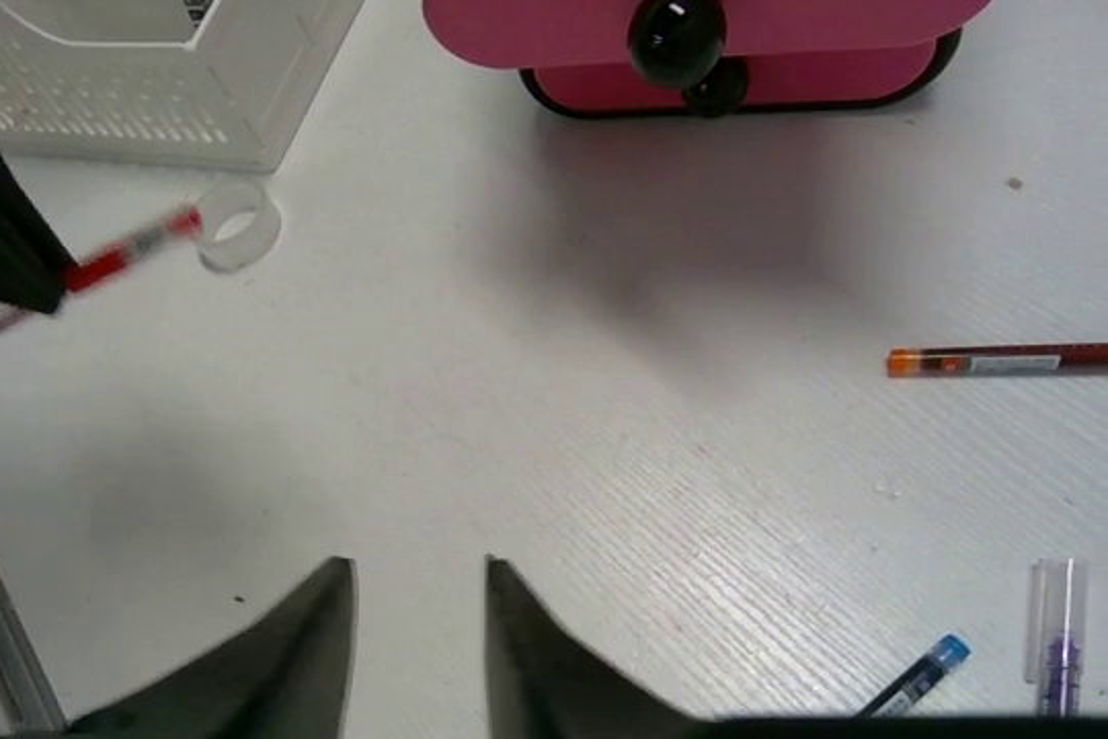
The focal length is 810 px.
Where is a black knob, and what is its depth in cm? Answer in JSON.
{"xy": [678, 29], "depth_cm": 24.5}
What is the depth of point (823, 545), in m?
0.31
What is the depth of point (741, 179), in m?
0.39
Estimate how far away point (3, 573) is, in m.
0.42
